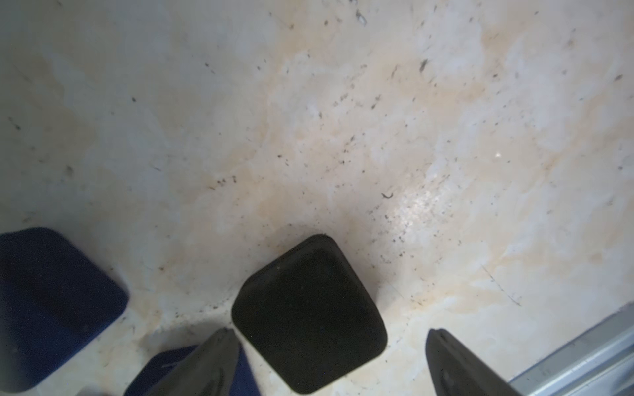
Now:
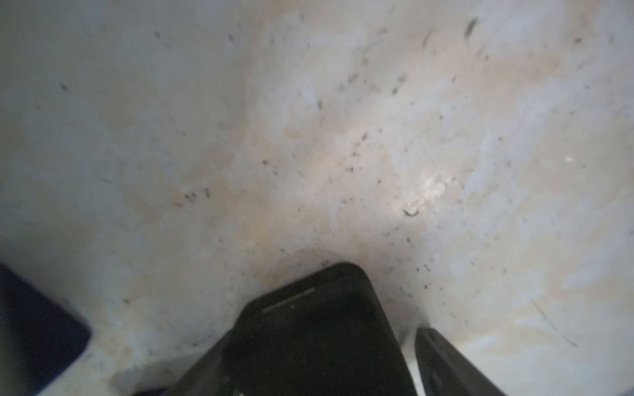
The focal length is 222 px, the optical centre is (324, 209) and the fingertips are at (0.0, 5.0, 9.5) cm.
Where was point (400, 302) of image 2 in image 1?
[381, 268]
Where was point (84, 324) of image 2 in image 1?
[124, 289]
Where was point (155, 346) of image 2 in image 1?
[182, 308]
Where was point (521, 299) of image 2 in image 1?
[474, 264]
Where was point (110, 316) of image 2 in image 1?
[147, 282]
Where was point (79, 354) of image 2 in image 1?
[117, 317]
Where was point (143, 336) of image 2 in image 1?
[172, 300]
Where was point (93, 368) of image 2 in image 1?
[126, 330]
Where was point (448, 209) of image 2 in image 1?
[414, 193]
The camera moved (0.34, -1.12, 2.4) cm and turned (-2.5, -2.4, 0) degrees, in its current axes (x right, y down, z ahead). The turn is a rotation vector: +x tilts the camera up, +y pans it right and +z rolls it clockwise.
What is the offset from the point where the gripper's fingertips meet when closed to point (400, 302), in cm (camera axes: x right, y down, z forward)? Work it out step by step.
Match in image 1: (381, 268)
Lens distortion: small
Without the rotation = (381, 268) rotated by (2.5, 2.4, 0) degrees = (390, 258)
Parallax in y = 258 - 302 = -44 px
Pixels from centre = 258 - 209 = 49 px
Depth = (focal length * move down - pixels from centre * move ahead) / parallax = (222 * (-1.12) - 49 * 2.4) / (-44) = (-248.64 - 117.6) / (-44) = -366.24 / (-44) = 8.3 cm
Right of the camera ~ 2.8 cm
Down from the camera ~ 3.2 cm
Offset = (right, down, depth) - fingertips = (2.8, 3.2, 8.3) - (0.0, 5.0, 9.5) = (2.8, -1.8, -1.2) cm
Between the fingers? no
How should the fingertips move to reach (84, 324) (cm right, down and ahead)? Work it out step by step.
Match in image 1: (124, 289)
Lens distortion: small
Without the rotation = (124, 289) rotated by (2.5, 2.4, 0) degrees = (143, 276)
Parallax in x = 143 - 84 = 59 px
Pixels from centre = 143 - 324 = -181 px
Depth = (focal length * move right - pixels from centre * move ahead) / parallax = (222 * 0.34 - (-181) * 2.4) / 59 = (75.48 - (-434.4)) / 59 = 509.88 / 59 = 8.6 cm
Right of the camera ~ -9.4 cm
Down from the camera ~ 4.2 cm
Offset = (right, down, depth) - fingertips = (-9.4, 4.2, 8.6) - (0.0, 5.0, 9.5) = (-9.4, -0.8, -0.9) cm
Between the fingers? no
